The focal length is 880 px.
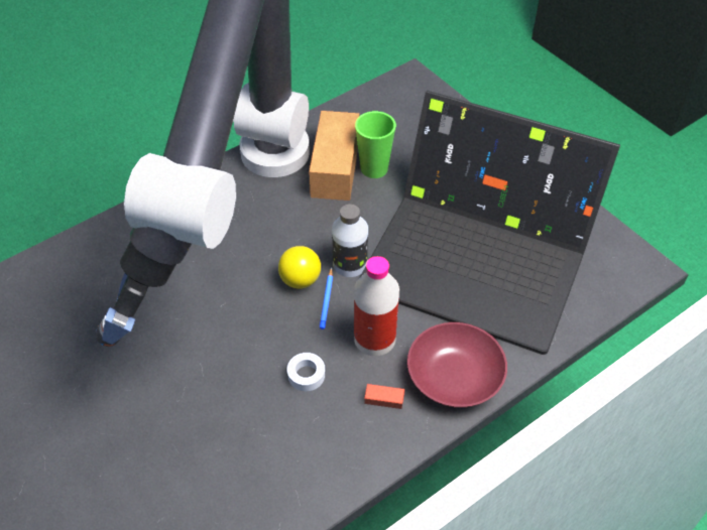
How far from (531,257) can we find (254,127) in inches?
19.91

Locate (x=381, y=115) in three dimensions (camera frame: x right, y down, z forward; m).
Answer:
(0.048, -0.255, 1.499)

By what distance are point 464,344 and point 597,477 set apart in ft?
1.710

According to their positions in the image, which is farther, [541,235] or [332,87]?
[332,87]

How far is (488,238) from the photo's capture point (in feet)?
4.725

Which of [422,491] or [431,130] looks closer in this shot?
[431,130]

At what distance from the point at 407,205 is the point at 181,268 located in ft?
1.287

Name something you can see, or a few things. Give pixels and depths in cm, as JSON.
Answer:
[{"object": "ball", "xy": [300, 267], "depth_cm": 134.2}, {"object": "cup", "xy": [377, 147], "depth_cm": 147.5}, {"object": "block", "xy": [384, 396], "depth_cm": 124.8}]

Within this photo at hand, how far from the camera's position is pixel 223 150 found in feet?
3.536

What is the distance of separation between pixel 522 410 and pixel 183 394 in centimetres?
94.2

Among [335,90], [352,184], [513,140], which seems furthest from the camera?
[335,90]

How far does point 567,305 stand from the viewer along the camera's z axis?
1.371m

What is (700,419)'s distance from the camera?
945mm

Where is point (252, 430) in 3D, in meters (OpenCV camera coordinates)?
(-0.142, 0.233, 1.233)

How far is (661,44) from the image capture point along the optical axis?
2.383m

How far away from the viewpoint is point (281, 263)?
1355 mm

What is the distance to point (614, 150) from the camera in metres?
1.329

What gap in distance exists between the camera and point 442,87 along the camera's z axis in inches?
66.84
